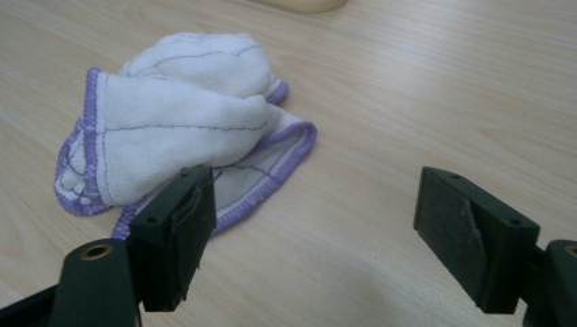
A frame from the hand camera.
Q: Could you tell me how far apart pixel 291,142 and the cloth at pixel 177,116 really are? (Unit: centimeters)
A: 6.6
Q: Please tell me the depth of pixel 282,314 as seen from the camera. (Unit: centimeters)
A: 12.8
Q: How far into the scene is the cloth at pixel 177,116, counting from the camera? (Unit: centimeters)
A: 14.0
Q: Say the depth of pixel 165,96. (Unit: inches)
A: 5.5
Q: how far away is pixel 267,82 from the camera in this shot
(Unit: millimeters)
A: 161
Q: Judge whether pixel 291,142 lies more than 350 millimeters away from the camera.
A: No
